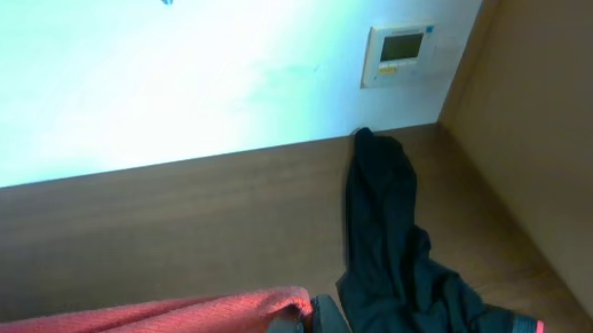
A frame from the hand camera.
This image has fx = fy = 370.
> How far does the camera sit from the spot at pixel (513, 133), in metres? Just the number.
0.693
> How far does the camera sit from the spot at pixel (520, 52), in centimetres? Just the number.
65.4
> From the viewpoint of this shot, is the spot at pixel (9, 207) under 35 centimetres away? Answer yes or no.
No.
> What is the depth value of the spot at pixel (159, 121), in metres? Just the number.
0.716
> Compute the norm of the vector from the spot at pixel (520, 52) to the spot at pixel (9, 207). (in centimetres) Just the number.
98.1
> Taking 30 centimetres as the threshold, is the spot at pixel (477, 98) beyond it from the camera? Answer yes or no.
Yes.
